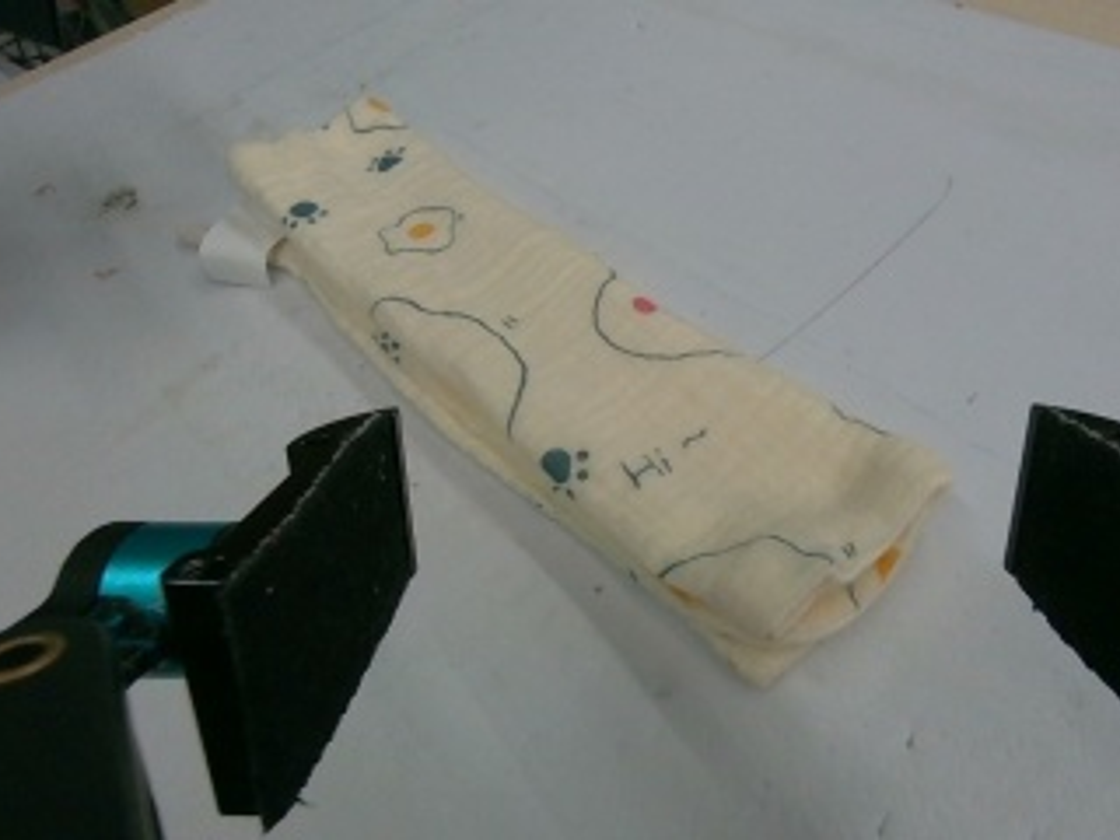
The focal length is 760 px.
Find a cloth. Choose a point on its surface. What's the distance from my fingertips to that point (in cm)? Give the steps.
Where the fingertips would meet: pixel (689, 463), depth ~ 11.2 cm
Cloth: pixel (736, 491), depth ~ 19.0 cm
Forward = object depth - fingertip depth = 19.0 - 11.2 = 7.8 cm
Right of the fingertips ~ 1.8 cm
Down from the fingertips ~ 1.2 cm
Straight-line distance = sqrt(forward**2 + right**2 + down**2) = sqrt(7.8**2 + 1.8**2 + 1.2**2) = 8.1 cm
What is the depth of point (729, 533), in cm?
17.7
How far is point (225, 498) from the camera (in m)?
0.237
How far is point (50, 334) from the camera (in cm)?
30.3
